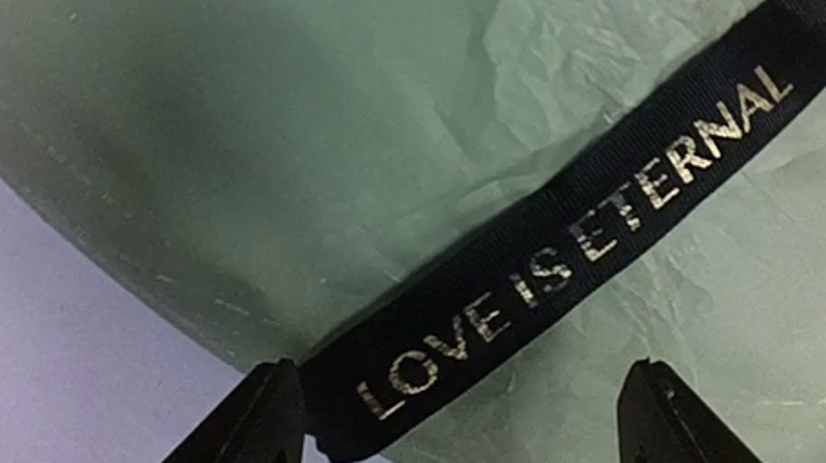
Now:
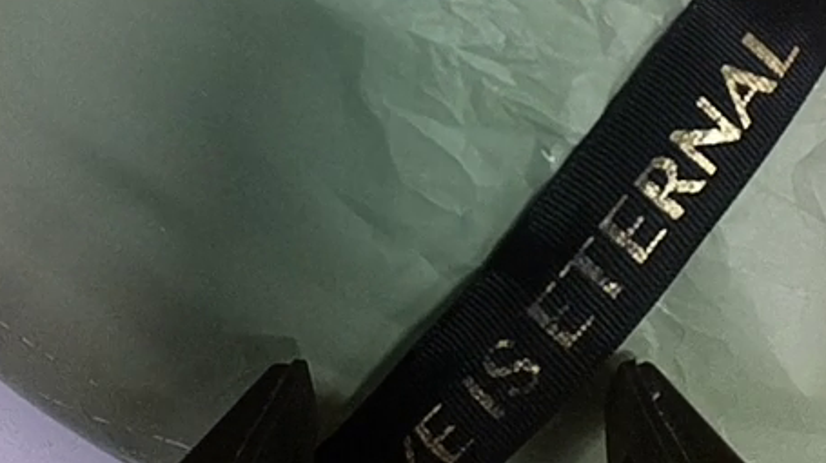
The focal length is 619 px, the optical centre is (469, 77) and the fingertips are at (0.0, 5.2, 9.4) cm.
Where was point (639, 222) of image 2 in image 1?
[662, 179]
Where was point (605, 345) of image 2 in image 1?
[618, 264]
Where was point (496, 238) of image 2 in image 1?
[555, 170]
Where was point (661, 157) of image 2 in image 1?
[686, 136]
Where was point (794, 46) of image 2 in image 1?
[789, 83]
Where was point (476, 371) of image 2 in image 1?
[523, 269]
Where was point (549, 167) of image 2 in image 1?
[606, 126]
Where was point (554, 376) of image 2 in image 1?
[578, 281]
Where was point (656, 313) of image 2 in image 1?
[661, 253]
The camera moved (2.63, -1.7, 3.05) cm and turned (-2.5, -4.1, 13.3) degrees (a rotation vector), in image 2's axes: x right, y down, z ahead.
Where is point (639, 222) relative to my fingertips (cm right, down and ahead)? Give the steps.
Match in image 1: (662, 179)
Lens distortion: small
With the camera's turn undone = (662, 179) rotated by (2.5, 4.1, -13.3) degrees = (726, 101)
Disparity in y = 101 - 222 = -121 px
Pixels from centre = 101 - 77 = 24 px
Depth = (focal length · move down - pixels from centre · move ahead) / disparity = (619 · (-1.7) - 24 · 3.05) / (-121) = (-1052.3 - 73.2) / (-121) = -1125.5 / (-121) = 9.3 cm
Right of the camera ≈ 2.7 cm
Down from the camera ≈ 2.3 cm
Offset = (right, down, depth) - fingertips = (2.7, 2.3, 9.3) - (0.0, 5.2, 9.4) = (2.7, -2.9, -0.1) cm
Would closing now pinch that exact spot? no
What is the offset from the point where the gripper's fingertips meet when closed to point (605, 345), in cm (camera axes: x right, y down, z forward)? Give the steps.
Match in image 1: (618, 264)
Lens distortion: noticeable, but triangulation still works here
With the camera's turn undone = (618, 264) rotated by (2.5, 4.1, -13.3) degrees = (700, 194)
Disparity in y = 194 - 345 = -151 px
Pixels from centre = 194 - 77 = 117 px
Depth = (focal length · move down - pixels from centre · move ahead) / disparity = (619 · (-1.7) - 117 · 3.05) / (-151) = (-1052.3 - 356.85) / (-151) = -1409.15 / (-151) = 9.3 cm
Right of the camera ≈ 2.2 cm
Down from the camera ≈ 4.4 cm
Offset = (right, down, depth) - fingertips = (2.2, 4.4, 9.3) - (0.0, 5.2, 9.4) = (2.2, -0.8, -0.1) cm
Would closing now pinch that exact spot? maybe
